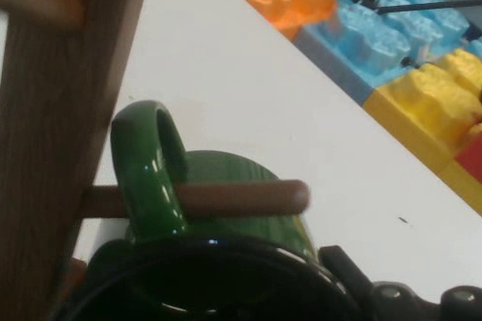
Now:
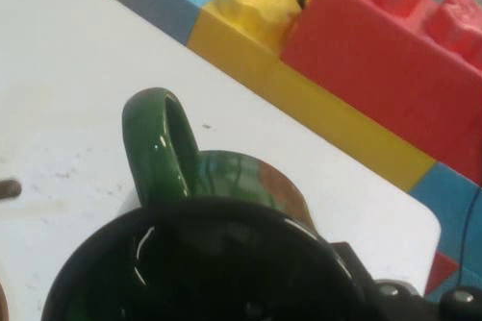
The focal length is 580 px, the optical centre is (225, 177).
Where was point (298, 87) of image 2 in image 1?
[472, 196]
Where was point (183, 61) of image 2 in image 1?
[376, 137]
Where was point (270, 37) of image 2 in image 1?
[449, 134]
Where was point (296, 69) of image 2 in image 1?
[475, 175]
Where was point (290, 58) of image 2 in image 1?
[469, 161]
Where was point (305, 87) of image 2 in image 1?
[481, 198]
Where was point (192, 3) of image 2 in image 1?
[366, 82]
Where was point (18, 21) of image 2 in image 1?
[211, 60]
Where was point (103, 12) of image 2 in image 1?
[295, 69]
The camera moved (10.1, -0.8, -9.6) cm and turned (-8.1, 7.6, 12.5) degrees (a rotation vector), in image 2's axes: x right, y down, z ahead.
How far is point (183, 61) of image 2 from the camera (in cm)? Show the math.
Same point in image 1: (376, 137)
Lens distortion: small
Without the rotation = (376, 137) rotated by (8.1, -7.6, -12.5) degrees = (278, 32)
Shift in x = 278 - 183 = 95 px
Pixels from centre = 278 - 225 = 53 px
Depth = (focal length * move right - pixels from centre * move ahead) / shift = (580 * 10.1 - 53 * (-9.6)) / 95 = (5858 - (-508.8)) / 95 = 6366.8 / 95 = 67.0 cm
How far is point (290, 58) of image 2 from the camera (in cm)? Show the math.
Same point in image 1: (469, 161)
Lens distortion: small
Without the rotation = (469, 161) rotated by (8.1, -7.6, -12.5) degrees = (369, 38)
Shift in x = 369 - 290 = 79 px
Pixels from centre = 369 - 225 = 144 px
Depth = (focal length * move right - pixels from centre * move ahead) / shift = (580 * 10.1 - 144 * (-9.6)) / 79 = (5858 - (-1382.4)) / 79 = 7240.4 / 79 = 91.7 cm
